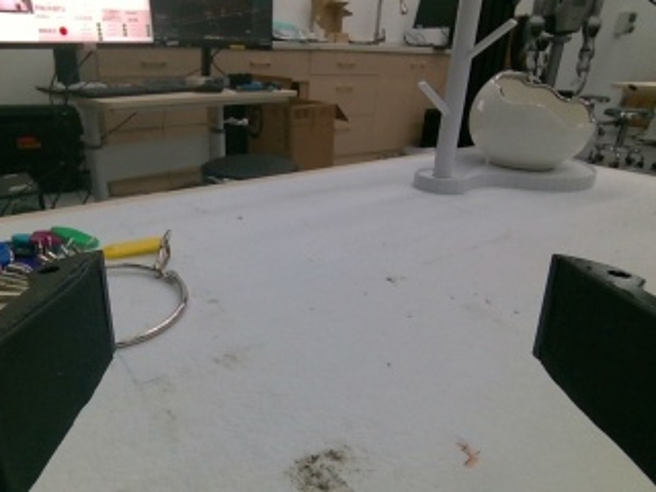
- From this photo, how wide is the white egg-shaped bowl? Round it.
- The breadth of the white egg-shaped bowl is about 13 cm.
